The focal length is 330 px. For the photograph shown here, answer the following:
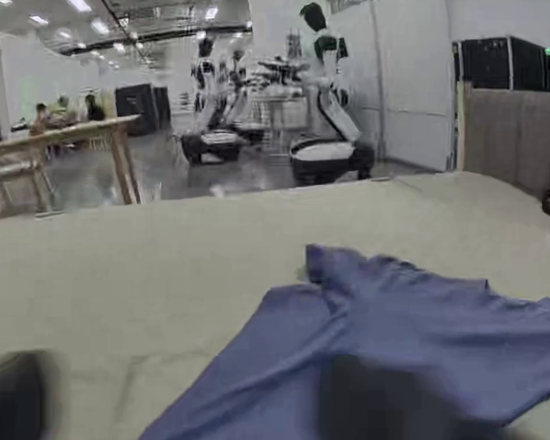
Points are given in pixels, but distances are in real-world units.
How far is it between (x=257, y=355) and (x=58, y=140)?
1.718 meters

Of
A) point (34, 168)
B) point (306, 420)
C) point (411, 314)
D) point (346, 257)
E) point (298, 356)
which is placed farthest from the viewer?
point (34, 168)

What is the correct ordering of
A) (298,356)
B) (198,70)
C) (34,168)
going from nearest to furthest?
1. (298,356)
2. (34,168)
3. (198,70)

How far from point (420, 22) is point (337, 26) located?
1.388 meters

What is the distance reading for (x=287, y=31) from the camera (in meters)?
5.329

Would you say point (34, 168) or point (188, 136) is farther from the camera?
point (188, 136)

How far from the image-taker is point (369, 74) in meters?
3.411

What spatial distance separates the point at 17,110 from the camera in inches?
201.79

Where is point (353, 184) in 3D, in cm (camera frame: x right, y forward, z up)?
(29.3, 121.3, 12.7)

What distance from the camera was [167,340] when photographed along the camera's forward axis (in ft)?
1.471

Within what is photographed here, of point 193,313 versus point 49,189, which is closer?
point 193,313

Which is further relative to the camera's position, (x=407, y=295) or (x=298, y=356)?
(x=407, y=295)

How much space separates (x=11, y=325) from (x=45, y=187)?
2.941 meters

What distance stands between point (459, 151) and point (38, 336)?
159.3 centimetres

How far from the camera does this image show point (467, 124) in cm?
123.7

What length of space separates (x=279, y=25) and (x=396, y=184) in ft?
17.324

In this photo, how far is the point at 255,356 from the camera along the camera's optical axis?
406 mm

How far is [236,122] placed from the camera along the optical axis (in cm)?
494.1

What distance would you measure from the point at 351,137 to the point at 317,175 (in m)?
0.462

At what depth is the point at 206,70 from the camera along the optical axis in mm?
3455

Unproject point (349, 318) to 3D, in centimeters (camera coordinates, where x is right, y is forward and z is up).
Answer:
(11.5, 47.7, -14.4)

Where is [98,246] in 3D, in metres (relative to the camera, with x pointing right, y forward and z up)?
(-0.452, 0.763, -0.072)

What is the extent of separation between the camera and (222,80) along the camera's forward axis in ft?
11.827
